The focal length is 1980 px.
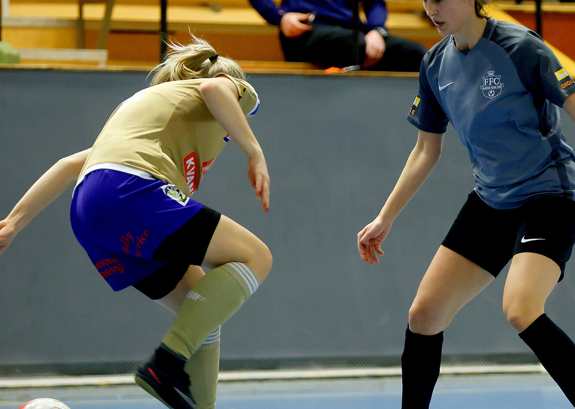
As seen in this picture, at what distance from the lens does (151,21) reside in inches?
619

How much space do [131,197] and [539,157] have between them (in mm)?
1714

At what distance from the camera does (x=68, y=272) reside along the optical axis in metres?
12.4

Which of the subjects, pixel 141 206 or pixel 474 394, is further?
pixel 474 394

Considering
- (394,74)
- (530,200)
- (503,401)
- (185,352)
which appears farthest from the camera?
(394,74)

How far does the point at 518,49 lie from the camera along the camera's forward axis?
7.17 metres

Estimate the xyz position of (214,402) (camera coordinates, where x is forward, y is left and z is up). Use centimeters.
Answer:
(674, 25, -67)

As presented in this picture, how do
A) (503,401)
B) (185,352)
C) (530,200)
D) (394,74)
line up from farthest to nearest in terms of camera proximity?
(394,74)
(503,401)
(530,200)
(185,352)

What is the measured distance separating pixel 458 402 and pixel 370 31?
11.9 feet

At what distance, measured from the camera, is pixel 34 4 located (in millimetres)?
17001

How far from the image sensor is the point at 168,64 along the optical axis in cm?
717

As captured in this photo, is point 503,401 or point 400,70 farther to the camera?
point 400,70

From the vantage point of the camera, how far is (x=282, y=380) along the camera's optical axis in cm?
1303

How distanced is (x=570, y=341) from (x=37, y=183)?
199cm

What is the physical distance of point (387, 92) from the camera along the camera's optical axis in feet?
44.6

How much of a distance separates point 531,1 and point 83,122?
21.0 ft

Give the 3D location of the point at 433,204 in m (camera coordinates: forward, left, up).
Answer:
(13.68, -1.00, 0.00)

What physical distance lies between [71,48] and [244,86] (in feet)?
28.9

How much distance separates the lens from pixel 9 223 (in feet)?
23.0

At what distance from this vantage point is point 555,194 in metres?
7.14

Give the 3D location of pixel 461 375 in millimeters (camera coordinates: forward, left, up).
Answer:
(13719, -1207, -1183)

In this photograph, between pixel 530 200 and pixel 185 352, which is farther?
pixel 530 200

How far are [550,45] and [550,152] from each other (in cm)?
869
